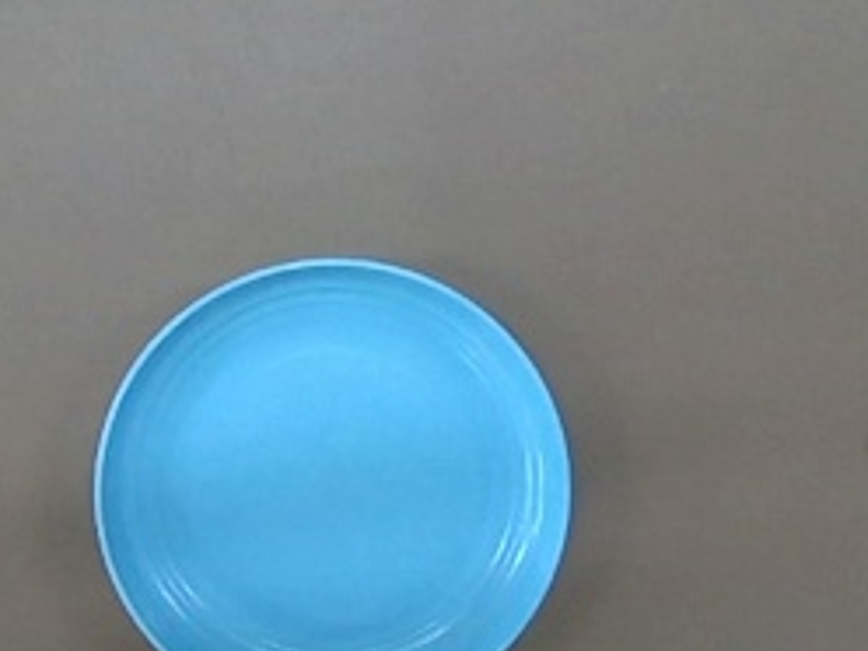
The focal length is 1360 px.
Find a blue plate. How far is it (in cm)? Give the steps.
Pixel: (334, 470)
Opposite edges: (96, 491), (568, 491)
Size in the image = 568 − 96 = 472 px
Physical size ≈ 19.6 cm
Distance = focal length × physical size ÷ size in the image = 1360 × 19.6 ÷ 472 = 56.5 cm
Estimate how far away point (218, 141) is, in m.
0.569
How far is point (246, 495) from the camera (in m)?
0.580
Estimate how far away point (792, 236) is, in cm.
57.9
